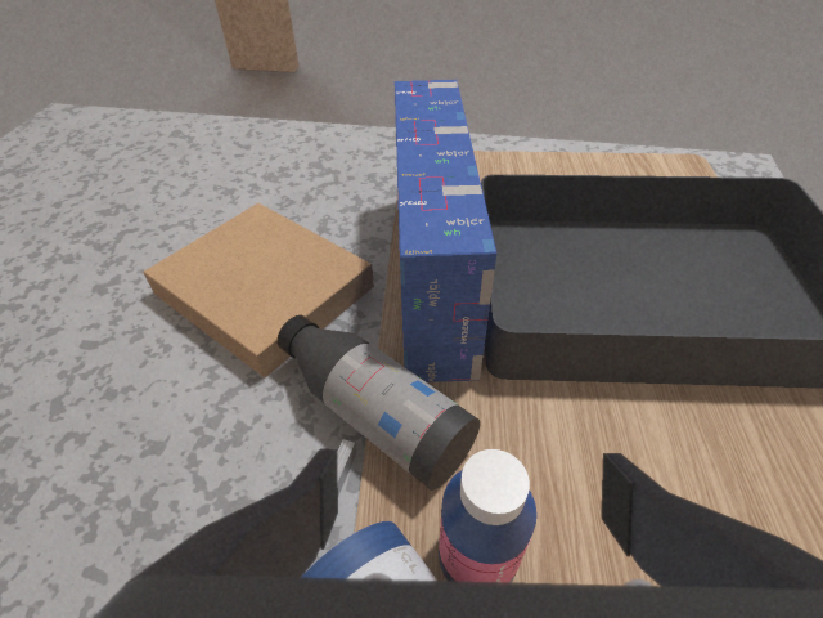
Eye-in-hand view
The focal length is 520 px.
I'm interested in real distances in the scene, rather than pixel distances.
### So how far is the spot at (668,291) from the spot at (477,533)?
308 mm

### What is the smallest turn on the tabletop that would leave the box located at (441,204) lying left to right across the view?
88 deg

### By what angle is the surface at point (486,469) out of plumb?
90 deg

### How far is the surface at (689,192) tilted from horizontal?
90 deg

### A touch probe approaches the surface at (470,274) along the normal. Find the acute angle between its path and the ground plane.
0 deg

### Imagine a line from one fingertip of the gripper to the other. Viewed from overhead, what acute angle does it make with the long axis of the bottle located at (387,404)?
39 deg

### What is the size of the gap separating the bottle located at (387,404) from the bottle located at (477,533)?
19 mm

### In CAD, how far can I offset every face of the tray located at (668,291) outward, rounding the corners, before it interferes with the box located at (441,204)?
7 mm

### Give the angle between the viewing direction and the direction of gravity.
44 deg

